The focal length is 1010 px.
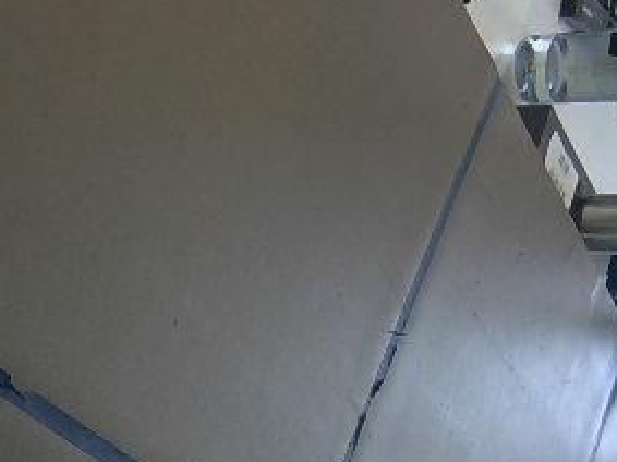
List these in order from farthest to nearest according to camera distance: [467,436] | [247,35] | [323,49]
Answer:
[467,436] → [323,49] → [247,35]

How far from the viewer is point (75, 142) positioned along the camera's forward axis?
1.459 feet

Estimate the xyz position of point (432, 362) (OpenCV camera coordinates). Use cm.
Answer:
(8.8, 9.3, 72.1)

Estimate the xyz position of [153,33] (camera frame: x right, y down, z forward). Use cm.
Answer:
(-7.3, -9.2, 48.2)

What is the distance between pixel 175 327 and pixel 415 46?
27.6 cm

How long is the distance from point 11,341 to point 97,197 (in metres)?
0.08

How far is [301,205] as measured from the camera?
0.58m

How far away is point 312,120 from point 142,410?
7.86 inches

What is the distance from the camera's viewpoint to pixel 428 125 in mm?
695

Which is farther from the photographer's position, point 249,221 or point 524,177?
point 524,177

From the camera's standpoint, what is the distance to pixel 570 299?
3.016ft

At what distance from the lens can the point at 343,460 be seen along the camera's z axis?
24.94 inches

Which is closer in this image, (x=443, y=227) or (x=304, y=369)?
(x=304, y=369)

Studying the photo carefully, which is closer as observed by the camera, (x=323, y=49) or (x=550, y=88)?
(x=323, y=49)

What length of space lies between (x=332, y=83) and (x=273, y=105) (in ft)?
0.19

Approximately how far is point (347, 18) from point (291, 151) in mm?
94

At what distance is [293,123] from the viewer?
573 millimetres

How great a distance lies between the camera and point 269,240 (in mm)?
562

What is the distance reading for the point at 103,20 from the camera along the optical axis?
0.46 meters

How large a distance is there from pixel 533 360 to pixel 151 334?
0.46 meters

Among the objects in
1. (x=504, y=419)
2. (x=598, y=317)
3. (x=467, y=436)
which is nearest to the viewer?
(x=467, y=436)

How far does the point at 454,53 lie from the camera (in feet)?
2.36

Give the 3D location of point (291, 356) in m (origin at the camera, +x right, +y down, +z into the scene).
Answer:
(-0.010, 0.072, 0.582)
